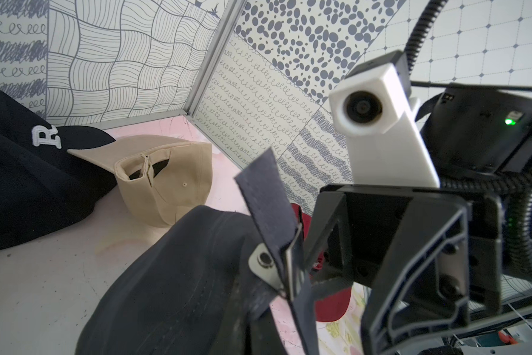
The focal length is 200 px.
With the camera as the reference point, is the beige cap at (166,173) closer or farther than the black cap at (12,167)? Farther
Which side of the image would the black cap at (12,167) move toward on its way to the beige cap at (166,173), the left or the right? Right
